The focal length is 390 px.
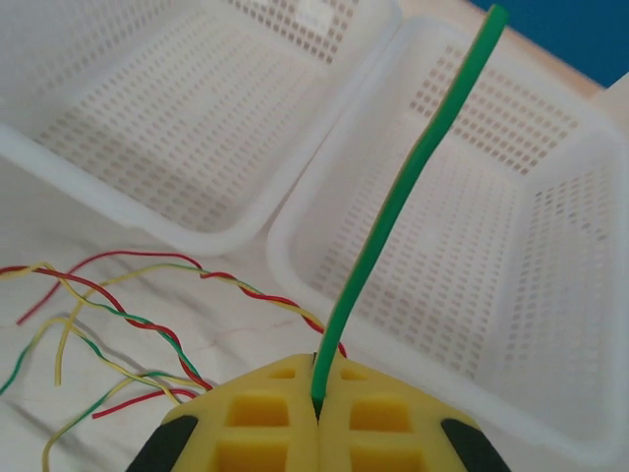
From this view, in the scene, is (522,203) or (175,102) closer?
(175,102)

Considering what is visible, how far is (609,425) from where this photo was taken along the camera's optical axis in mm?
245

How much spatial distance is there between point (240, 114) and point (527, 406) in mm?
364

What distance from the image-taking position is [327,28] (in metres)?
0.427

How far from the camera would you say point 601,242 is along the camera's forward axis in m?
0.336

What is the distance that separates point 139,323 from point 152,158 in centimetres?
14.7

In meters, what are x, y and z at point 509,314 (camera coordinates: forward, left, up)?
(0.369, -0.189, -0.075)

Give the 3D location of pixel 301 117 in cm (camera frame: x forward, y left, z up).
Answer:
(41.2, 1.2, 12.6)

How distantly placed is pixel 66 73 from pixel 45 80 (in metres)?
0.020

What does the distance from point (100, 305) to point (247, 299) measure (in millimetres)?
110

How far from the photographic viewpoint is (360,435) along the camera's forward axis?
6.0 centimetres

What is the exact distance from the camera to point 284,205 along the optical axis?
250 mm

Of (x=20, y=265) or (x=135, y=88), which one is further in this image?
(x=135, y=88)

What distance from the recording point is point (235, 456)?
61 millimetres

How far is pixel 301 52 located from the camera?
17.80 inches

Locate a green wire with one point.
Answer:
[393, 216]

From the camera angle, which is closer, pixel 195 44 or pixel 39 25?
pixel 39 25

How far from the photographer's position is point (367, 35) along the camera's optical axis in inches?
15.79

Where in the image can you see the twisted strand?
(255, 293)
